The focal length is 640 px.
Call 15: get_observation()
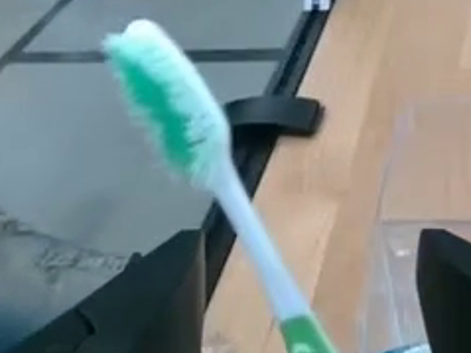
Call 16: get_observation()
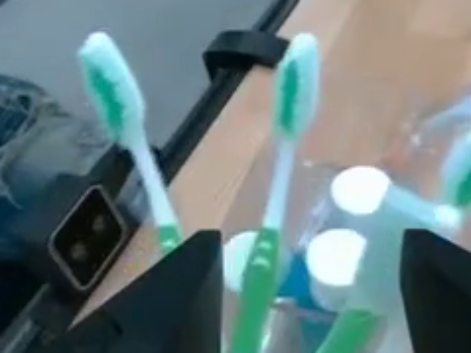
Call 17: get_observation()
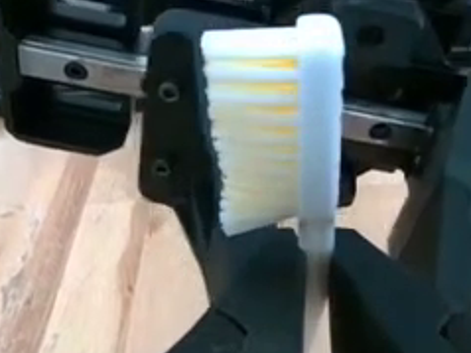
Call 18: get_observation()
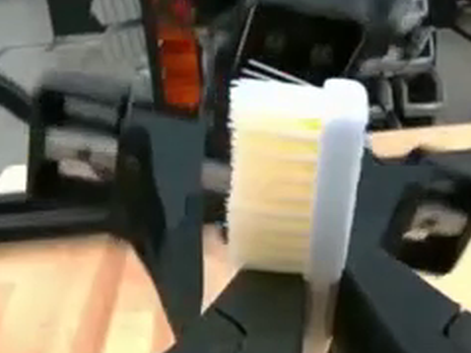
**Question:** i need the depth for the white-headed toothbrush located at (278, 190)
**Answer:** 0.09 m

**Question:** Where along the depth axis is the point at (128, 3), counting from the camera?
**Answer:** 2.60 m

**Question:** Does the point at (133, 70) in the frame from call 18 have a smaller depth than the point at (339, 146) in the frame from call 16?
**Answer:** no

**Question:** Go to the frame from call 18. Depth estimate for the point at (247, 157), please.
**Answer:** 0.09 m

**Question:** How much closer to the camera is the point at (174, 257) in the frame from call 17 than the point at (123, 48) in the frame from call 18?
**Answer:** 2.35 m

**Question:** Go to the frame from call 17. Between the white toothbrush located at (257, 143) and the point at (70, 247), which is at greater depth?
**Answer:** the point at (70, 247)

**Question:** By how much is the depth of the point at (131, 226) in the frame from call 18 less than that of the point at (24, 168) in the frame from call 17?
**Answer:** 0.26 m

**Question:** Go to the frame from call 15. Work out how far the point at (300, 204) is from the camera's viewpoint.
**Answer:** 0.31 m

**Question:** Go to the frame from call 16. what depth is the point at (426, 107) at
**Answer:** 0.39 m

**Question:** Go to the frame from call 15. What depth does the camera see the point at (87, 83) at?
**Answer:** 2.06 m

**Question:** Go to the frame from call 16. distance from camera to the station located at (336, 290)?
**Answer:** 0.21 m

